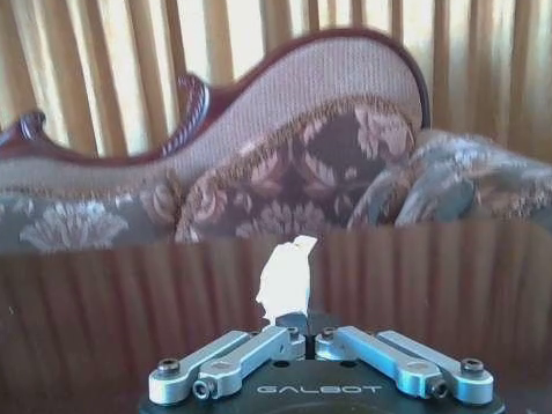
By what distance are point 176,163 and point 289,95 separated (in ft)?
1.48

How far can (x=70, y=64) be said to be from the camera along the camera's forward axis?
2.04 meters

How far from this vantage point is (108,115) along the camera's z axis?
2.11 meters

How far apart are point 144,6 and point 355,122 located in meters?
1.21

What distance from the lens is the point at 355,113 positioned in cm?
130.1

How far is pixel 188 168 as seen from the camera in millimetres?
1556

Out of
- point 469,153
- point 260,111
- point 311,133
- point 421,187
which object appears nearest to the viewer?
point 421,187

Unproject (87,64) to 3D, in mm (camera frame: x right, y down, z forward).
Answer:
(-843, -639, 2041)

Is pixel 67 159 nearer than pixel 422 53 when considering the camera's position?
Yes

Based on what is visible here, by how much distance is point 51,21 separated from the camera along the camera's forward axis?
1.98 m

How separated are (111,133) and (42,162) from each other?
23.47 inches

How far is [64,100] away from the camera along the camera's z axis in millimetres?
2067

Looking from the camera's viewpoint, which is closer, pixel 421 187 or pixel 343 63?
pixel 421 187

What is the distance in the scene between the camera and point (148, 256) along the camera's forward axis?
0.43 m

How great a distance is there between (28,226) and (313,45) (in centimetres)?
106.2

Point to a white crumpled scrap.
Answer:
[287, 274]

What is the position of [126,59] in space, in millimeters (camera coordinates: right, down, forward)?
(-659, -653, 2020)

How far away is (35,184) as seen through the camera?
1.48m
